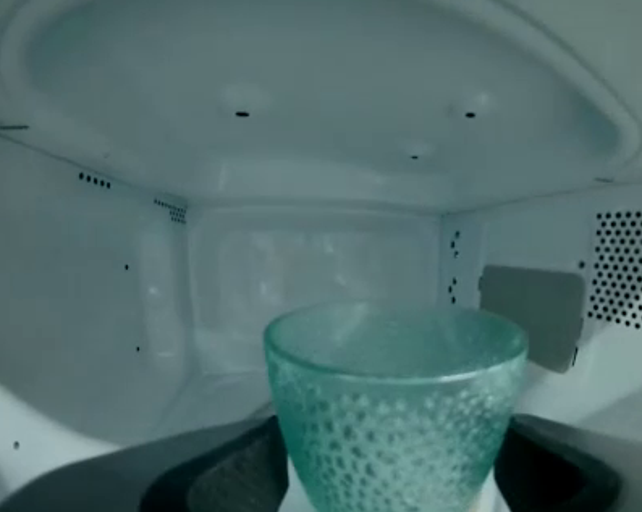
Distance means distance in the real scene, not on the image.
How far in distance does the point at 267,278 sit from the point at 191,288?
0.264 ft

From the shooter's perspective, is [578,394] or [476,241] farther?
[476,241]

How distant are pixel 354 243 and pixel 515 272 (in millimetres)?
163

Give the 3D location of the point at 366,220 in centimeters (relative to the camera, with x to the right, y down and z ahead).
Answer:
(4.8, -4.0, 26.7)

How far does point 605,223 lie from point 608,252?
0.73 inches

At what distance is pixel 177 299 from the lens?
0.23 metres

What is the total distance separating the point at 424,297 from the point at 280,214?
187 mm

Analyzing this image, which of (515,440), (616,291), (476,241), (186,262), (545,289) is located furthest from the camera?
(186,262)

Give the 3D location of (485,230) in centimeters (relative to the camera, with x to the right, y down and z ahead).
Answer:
(14.6, -2.9, 18.9)

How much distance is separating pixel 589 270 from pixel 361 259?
20.9 centimetres

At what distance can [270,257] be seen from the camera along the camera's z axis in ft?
0.86

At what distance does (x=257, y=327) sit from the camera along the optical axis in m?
0.26

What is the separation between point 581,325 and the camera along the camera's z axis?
0.09 meters

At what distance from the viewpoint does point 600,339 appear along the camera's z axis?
72 mm

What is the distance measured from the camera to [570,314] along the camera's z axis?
0.10m

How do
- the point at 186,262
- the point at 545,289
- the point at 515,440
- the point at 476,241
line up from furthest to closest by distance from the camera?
the point at 186,262 → the point at 476,241 → the point at 545,289 → the point at 515,440

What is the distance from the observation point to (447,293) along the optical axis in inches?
9.63

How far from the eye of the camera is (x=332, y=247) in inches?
10.43

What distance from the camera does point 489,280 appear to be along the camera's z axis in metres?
0.18

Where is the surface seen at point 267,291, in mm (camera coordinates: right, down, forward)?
(-56, 36, 261)

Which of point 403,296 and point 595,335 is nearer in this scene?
point 595,335

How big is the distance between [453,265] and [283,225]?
185 mm

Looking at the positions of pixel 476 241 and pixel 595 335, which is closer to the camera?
pixel 595 335
